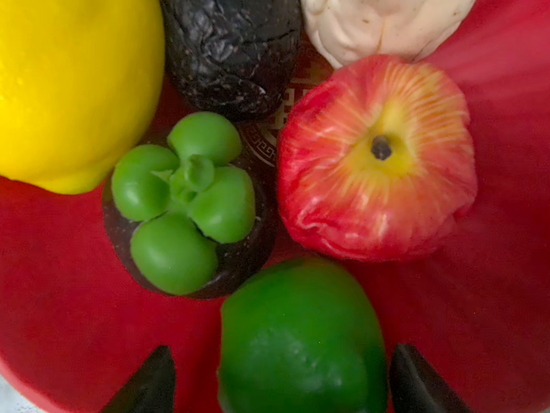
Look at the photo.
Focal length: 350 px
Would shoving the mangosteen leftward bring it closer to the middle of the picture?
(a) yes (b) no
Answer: (b)
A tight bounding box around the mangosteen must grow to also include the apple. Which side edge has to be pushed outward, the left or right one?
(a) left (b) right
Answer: (b)
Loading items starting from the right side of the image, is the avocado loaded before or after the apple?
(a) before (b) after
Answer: (b)
